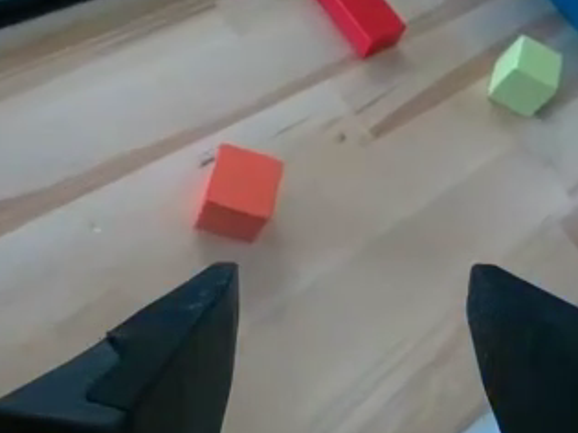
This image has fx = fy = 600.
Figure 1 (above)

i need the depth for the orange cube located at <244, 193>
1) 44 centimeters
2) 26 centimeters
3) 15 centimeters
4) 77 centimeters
2
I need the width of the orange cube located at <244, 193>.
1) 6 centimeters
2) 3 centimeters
2
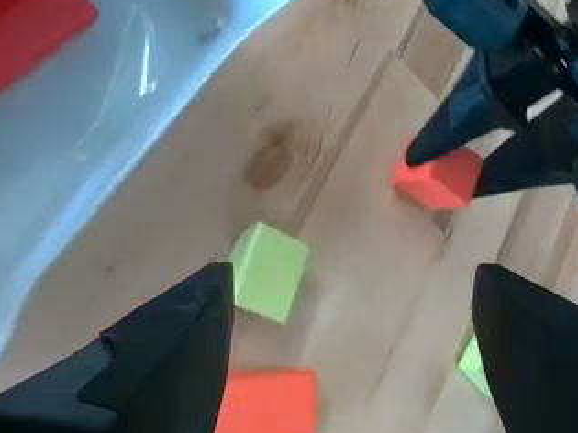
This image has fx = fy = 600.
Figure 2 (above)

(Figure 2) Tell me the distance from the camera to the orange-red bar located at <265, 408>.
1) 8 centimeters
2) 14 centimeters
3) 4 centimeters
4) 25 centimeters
4
